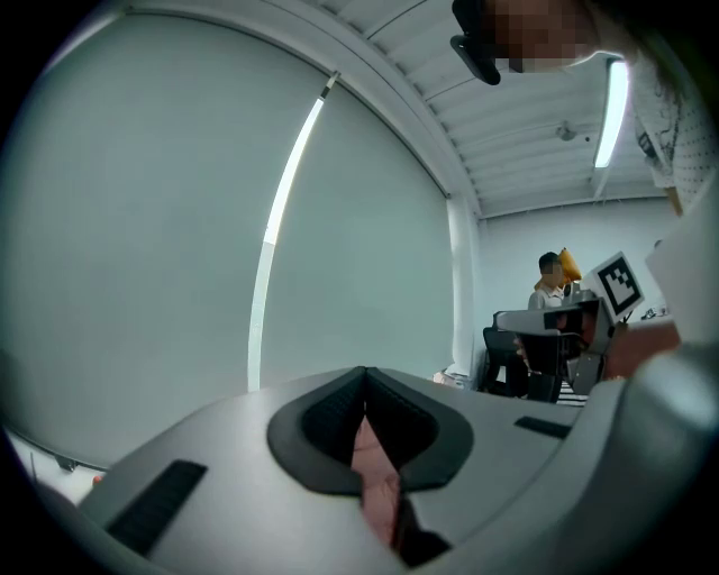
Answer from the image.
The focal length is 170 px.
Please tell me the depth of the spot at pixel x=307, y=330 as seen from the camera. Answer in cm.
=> 56.5 cm
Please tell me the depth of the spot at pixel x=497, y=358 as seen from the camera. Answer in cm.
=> 143.7 cm
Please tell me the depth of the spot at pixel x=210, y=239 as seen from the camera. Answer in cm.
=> 36.8 cm
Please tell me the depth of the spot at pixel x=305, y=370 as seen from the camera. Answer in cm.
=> 54.2 cm
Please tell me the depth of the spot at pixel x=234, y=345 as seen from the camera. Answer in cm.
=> 39.7 cm
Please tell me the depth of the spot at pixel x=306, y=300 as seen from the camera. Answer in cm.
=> 57.0 cm
